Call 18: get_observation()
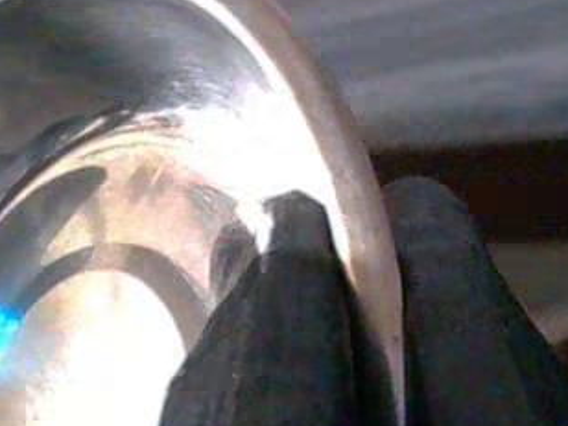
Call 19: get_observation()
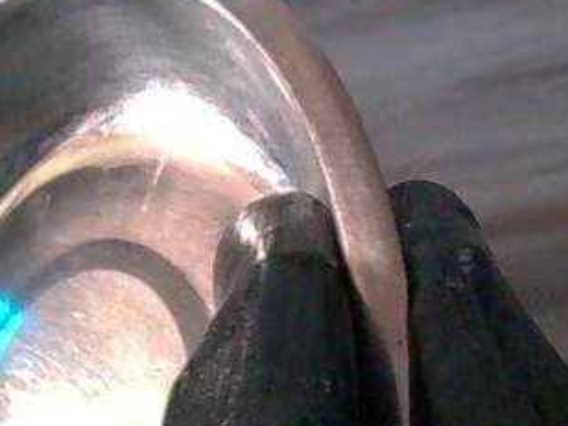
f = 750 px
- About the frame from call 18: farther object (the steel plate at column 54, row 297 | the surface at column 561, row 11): The surface at column 561, row 11
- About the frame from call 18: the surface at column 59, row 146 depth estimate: 156 millimeters
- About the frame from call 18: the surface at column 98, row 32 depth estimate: 131 millimeters
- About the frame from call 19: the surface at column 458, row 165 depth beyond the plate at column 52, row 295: 34 millimeters
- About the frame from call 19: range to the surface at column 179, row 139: 141 millimeters
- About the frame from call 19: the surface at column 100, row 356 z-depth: 142 millimeters
